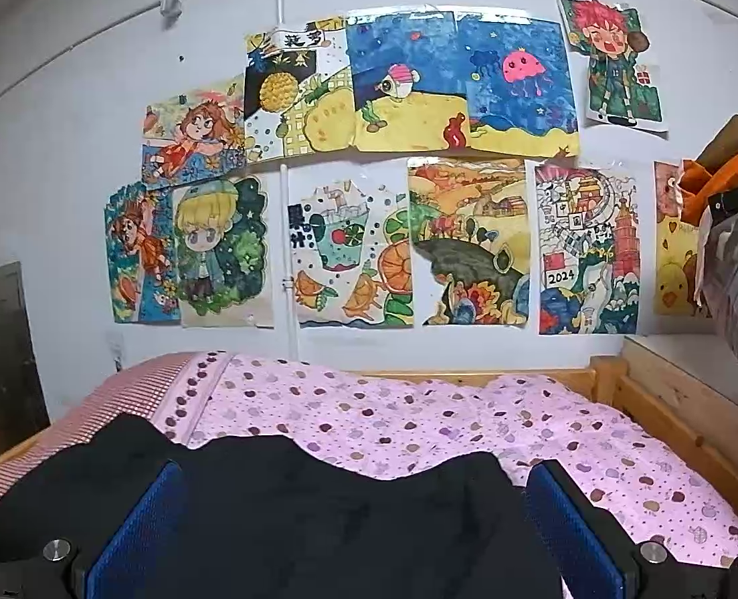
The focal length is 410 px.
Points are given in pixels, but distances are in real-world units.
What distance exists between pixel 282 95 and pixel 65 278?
837mm

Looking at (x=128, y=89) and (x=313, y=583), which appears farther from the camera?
(x=128, y=89)

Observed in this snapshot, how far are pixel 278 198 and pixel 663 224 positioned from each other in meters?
0.897

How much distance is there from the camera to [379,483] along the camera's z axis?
1.217 ft

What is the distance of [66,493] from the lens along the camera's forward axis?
0.266 meters

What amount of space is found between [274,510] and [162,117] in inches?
39.25

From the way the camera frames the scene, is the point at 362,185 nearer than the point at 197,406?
No

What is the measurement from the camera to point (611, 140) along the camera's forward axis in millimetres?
768

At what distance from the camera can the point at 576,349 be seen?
84.7 cm

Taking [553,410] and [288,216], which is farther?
[288,216]

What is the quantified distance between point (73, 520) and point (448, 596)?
0.297m

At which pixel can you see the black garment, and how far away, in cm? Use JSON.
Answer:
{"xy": [334, 595], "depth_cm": 21.6}

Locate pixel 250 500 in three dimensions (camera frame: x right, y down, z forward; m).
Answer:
(-0.092, 0.155, 0.284)

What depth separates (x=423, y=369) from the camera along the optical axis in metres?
0.898

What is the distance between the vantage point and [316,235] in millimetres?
892

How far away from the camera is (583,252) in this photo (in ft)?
2.680

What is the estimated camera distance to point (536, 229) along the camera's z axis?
0.826 meters

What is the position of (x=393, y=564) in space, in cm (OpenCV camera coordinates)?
(1.9, 18.9, 25.2)
